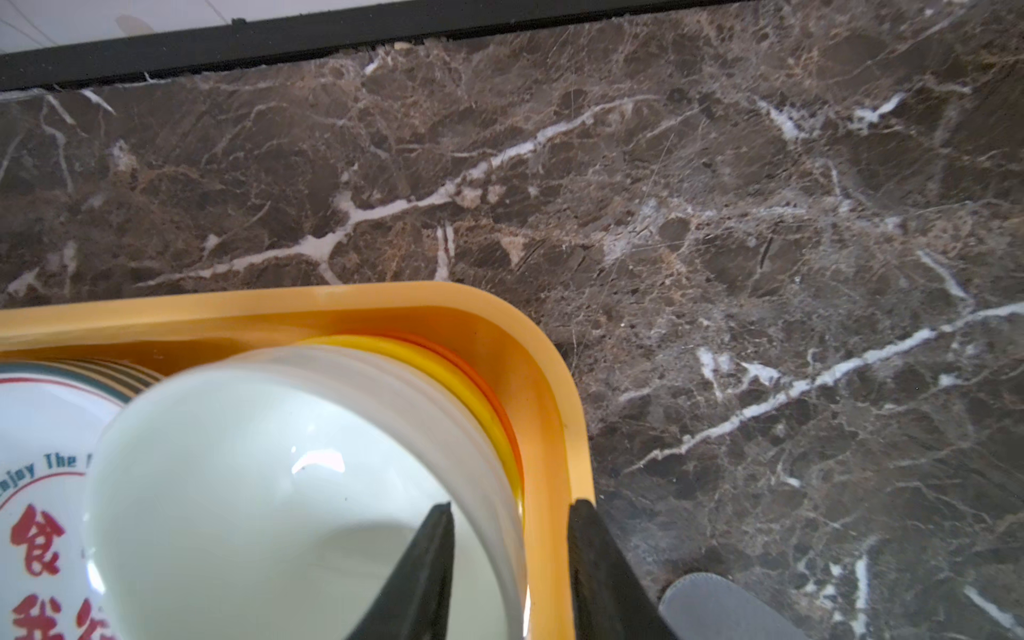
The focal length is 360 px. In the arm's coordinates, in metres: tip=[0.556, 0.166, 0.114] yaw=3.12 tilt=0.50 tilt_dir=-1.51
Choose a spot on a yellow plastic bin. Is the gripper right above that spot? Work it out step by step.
Yellow plastic bin: pixel (94, 325)
Spot straight below the gripper: (516, 424)
Gap right in the picture ~ -0.139 m
Gap up in the picture ~ 0.050 m
Picture right, in the arm's axes = (cos(yaw), sin(yaw)) = (cos(3.12), sin(3.12)) = (-1.000, 0.022)
Picture up, in the arm's axes = (-sin(yaw), cos(yaw)) = (-0.022, -1.000)
Move = gap right * picture right + gap up * picture up = -0.139 * (-1.000, 0.022) + 0.050 * (-0.022, -1.000) = (0.138, -0.053) m
Goal = tip + move = (0.556, 0.166) + (0.138, -0.053) = (0.694, 0.113) m
Distance to move = sqrt(0.138**2 + (-0.053)**2) = 0.148 m
Lined up (within 0.02 m)? 0.148 >= 0.02, so no
